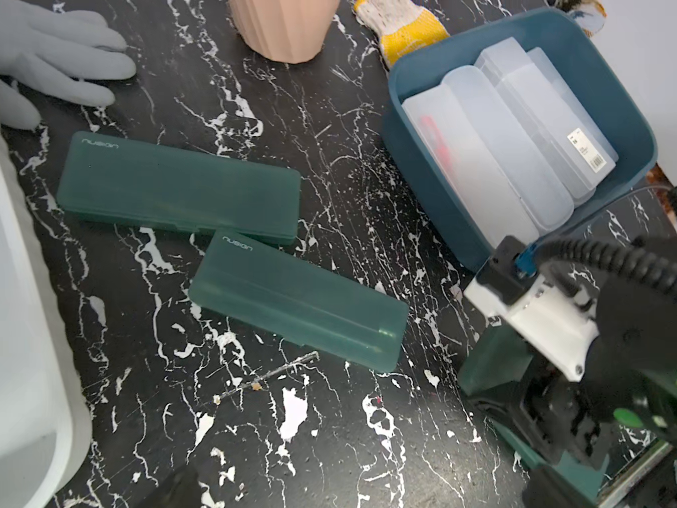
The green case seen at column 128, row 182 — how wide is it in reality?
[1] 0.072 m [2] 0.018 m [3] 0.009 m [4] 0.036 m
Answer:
1
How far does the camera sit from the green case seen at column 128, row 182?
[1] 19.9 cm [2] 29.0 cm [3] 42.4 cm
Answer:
2
